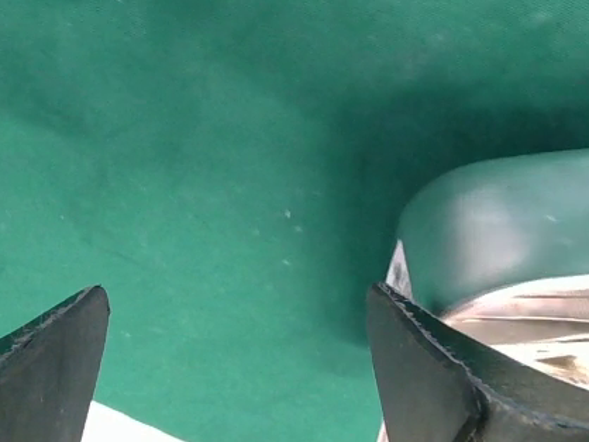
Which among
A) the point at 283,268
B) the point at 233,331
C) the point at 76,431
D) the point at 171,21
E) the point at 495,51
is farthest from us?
the point at 233,331

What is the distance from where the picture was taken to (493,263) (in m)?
0.15

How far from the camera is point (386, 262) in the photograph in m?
0.23

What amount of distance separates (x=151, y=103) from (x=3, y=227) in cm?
7.6

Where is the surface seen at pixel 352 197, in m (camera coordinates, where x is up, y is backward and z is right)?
(0.009, -0.209, 0.022)

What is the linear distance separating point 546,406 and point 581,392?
0.01 meters

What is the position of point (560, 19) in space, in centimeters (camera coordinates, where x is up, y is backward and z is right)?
(6.5, -17.6, 8.5)

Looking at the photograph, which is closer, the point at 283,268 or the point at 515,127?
the point at 515,127

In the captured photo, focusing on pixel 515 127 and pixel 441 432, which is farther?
pixel 515 127

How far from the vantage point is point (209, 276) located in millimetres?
225

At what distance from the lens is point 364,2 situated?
16.3 cm

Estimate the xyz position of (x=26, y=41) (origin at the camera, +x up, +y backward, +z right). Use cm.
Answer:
(5.3, -15.5, -7.9)

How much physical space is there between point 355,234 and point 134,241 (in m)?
0.09

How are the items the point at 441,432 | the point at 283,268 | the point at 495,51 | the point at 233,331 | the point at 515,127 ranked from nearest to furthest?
the point at 441,432 → the point at 495,51 → the point at 515,127 → the point at 283,268 → the point at 233,331

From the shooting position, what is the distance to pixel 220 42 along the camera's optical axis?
0.540ft

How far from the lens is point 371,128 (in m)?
0.19

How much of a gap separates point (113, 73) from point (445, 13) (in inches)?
4.11

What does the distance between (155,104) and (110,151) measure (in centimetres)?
2.4

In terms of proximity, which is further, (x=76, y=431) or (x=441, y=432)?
(x=76, y=431)

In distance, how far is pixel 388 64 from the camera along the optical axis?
17.7 centimetres

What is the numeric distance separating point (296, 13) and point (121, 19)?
5.1 cm

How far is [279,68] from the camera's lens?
17.2 cm

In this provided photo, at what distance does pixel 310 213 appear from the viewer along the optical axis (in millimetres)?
211
